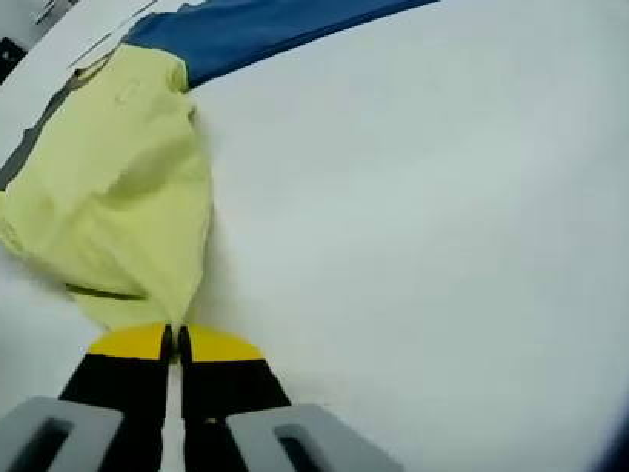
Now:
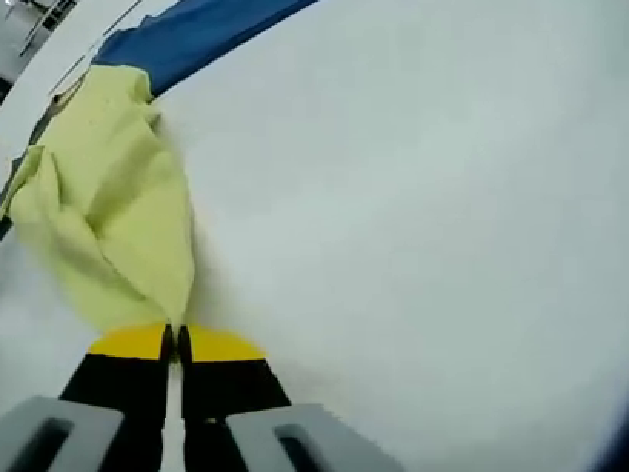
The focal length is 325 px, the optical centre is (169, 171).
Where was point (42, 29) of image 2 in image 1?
[62, 1]
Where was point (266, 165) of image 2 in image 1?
[309, 178]
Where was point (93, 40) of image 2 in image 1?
[122, 19]
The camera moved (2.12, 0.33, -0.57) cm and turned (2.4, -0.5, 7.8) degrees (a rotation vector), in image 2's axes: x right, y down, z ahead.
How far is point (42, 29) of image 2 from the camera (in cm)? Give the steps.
Same point in image 1: (62, 1)
Lens distortion: too large to triangulate
Depth ≈ 248.1 cm
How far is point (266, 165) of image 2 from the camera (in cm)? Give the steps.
Same point in image 1: (309, 178)
Lens distortion: too large to triangulate
Depth ≈ 14.7 cm
